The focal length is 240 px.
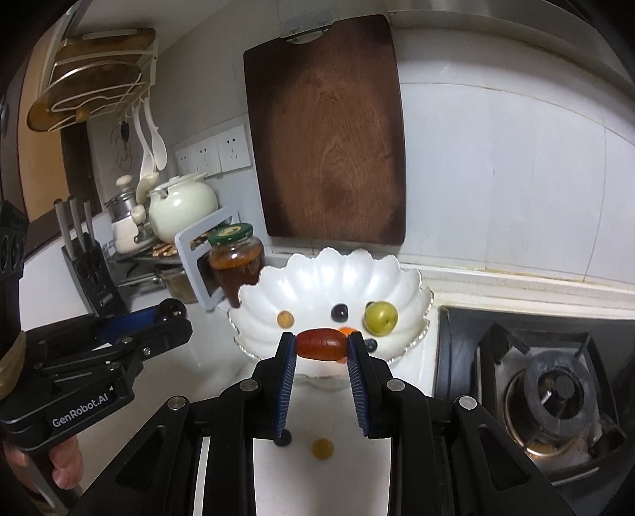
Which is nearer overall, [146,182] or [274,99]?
[274,99]

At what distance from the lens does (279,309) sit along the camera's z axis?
40.7cm

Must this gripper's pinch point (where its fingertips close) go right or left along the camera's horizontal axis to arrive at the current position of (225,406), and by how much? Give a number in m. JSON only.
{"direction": "left", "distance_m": 0.032}

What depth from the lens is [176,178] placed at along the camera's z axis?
422 millimetres

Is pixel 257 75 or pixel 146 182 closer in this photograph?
pixel 257 75

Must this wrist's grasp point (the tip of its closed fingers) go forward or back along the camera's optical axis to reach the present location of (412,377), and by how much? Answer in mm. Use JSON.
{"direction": "forward", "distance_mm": 144}

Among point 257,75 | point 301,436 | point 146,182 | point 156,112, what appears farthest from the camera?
point 156,112

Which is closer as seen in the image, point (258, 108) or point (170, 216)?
point (258, 108)

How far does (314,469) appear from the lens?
0.618 ft

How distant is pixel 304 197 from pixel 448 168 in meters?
0.248

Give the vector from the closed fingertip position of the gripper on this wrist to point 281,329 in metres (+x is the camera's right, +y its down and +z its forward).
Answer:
(-0.062, 0.052, 0.242)

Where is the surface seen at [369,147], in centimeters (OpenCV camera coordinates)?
(7.3, -18.6, 32.7)

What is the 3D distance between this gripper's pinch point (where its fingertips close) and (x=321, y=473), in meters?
0.173

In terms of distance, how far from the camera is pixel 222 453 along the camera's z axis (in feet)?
0.155

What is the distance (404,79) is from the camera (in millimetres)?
270

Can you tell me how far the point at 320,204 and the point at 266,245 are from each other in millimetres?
194

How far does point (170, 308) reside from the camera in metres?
0.144

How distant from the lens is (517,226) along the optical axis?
12.13 inches

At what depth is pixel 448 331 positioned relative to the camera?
12.70 inches

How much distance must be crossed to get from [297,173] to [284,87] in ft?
0.520

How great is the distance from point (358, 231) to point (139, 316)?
0.342 metres

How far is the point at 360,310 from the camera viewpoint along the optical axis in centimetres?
39.2

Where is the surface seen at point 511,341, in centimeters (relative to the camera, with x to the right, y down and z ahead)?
(22.7, 8.3, 21.8)

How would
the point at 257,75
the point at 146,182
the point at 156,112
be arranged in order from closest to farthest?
the point at 257,75, the point at 146,182, the point at 156,112

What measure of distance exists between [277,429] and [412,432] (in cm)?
4.2

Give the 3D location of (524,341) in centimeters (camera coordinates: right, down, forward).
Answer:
(24.0, 8.2, 20.6)

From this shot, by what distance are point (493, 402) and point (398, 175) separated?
0.319 metres
